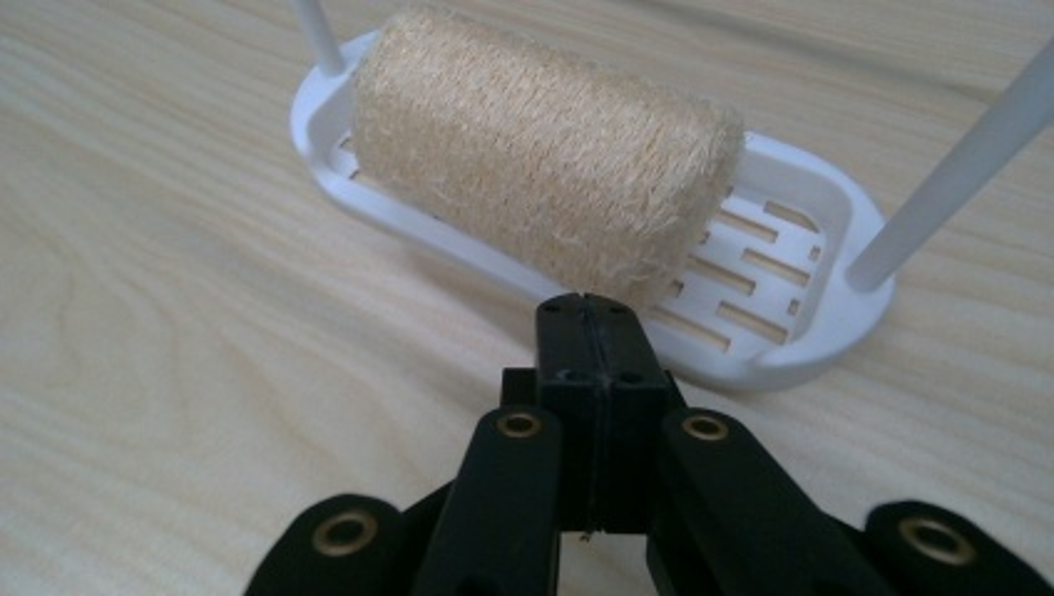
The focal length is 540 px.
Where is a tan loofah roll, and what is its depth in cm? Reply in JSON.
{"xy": [565, 157], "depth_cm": 10.4}
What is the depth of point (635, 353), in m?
0.083
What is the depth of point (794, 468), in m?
0.119
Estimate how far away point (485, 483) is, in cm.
6.1
